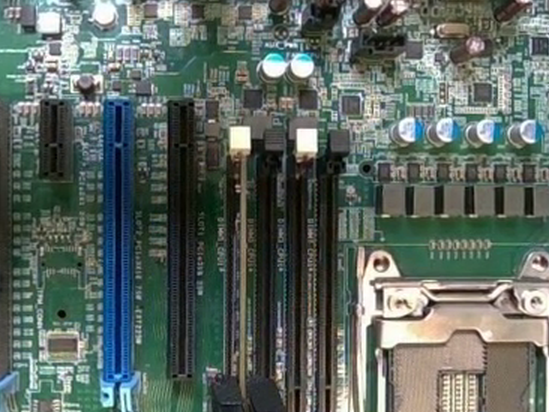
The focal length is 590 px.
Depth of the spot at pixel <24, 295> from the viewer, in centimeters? 18.7cm
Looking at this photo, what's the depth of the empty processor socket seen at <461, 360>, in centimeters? 20.9cm
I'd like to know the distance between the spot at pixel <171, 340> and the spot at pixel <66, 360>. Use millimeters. 36mm
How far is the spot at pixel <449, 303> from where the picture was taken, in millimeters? 208mm
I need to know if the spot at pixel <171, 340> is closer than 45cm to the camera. Yes
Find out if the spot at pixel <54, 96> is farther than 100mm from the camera Yes
